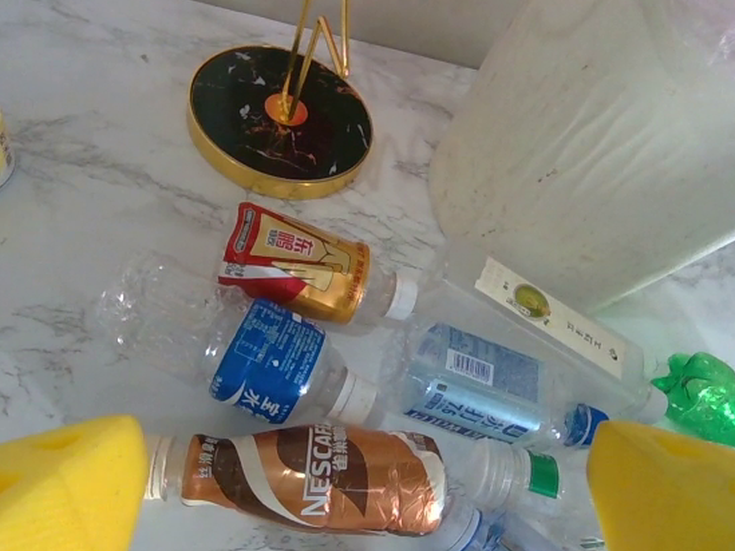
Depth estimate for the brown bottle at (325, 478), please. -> That's 26.3 cm.
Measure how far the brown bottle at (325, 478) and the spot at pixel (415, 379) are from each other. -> roughly 8.7 cm
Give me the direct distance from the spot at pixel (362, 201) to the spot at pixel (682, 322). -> Around 33.5 cm, point to point.
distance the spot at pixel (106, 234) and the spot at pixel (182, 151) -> Close to 9.3 cm.
